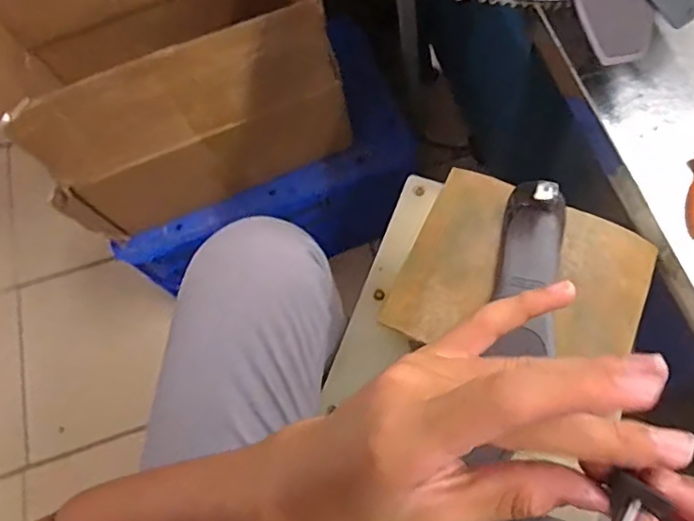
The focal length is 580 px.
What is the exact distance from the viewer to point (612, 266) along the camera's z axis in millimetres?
437

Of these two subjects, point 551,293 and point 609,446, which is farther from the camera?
point 551,293

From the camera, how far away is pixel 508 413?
17.7 centimetres

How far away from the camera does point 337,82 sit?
0.938 meters

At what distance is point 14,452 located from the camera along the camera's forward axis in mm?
1328

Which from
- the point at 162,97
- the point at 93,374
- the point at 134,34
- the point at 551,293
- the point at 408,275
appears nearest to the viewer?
the point at 551,293

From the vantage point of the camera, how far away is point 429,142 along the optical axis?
1284mm

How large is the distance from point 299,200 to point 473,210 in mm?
646

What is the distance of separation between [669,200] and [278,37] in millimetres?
576

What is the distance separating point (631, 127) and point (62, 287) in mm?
1259

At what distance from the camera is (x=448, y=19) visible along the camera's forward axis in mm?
1226

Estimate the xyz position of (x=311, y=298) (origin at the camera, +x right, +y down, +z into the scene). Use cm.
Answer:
(-2.8, 3.2, 52.4)

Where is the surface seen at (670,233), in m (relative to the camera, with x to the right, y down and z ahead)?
(0.289, -0.024, 0.479)

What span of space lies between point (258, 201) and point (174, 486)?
80.7 cm

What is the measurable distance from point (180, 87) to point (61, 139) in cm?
17.5

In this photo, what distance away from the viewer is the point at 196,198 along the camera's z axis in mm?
1085

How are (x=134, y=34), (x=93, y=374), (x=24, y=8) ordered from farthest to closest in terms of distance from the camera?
(x=93, y=374) > (x=134, y=34) > (x=24, y=8)

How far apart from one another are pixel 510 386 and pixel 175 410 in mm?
377

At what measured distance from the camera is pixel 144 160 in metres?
0.954

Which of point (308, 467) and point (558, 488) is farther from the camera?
point (308, 467)

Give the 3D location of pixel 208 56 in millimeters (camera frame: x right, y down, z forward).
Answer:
(-191, -290, 842)

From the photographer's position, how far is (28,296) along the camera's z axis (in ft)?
4.768

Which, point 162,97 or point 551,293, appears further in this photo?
point 162,97
